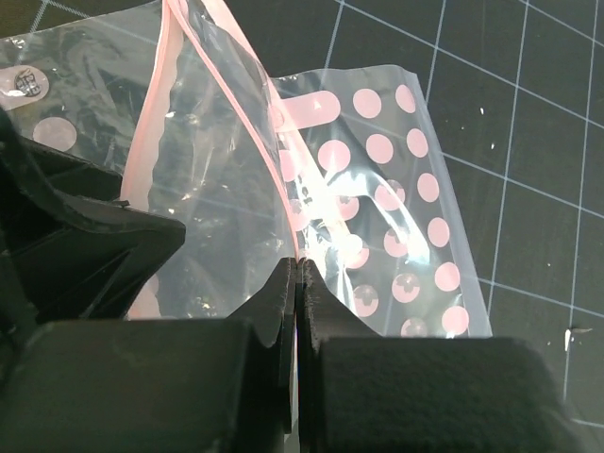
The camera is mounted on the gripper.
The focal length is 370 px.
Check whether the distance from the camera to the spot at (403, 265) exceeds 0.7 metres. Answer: No.
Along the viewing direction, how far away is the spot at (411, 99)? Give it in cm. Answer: Its depth is about 34.9 centimetres.
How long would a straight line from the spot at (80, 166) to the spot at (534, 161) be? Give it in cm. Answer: Looks like 41.3 centimetres.
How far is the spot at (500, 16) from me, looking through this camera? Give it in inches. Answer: Roughly 15.7 inches.
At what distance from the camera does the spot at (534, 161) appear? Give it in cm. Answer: That's 38.7 centimetres.
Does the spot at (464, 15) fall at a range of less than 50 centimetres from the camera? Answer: Yes.
